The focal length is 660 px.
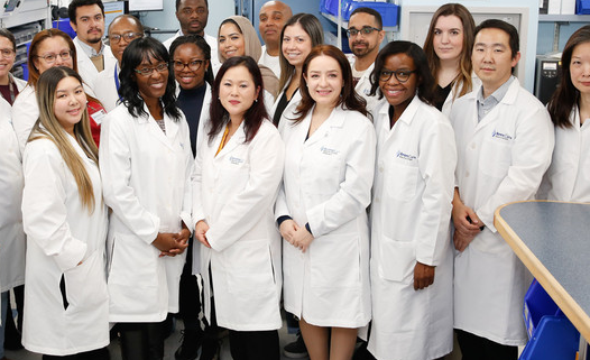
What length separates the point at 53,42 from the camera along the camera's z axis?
99.4 inches

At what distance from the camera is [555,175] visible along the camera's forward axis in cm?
227

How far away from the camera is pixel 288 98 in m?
2.67

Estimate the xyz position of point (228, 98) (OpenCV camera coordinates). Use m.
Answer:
(-0.23, -0.29, 2.29)

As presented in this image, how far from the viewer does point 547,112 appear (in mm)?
2247

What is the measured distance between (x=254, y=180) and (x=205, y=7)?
1.58m

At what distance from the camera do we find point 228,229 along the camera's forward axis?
7.41 feet

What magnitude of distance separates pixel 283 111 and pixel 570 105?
1.01 m

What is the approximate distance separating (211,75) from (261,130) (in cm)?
49

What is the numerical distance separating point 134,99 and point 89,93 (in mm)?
669

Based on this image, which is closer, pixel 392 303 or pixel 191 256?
pixel 392 303

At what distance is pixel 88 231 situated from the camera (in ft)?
7.22

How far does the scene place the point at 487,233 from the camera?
2250 millimetres

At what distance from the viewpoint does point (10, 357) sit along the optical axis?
2.80 metres

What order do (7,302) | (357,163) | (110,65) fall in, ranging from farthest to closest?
(110,65), (7,302), (357,163)

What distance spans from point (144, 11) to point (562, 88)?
7.80 metres

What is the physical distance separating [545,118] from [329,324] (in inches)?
39.4

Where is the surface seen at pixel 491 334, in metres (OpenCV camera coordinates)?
(0.66, 0.52, 2.26)

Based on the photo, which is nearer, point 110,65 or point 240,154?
point 240,154

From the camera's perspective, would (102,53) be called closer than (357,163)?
No

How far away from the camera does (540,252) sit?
1.47m

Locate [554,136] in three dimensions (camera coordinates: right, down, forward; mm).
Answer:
(874, -148, 2264)

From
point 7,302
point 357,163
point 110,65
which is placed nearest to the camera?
point 357,163
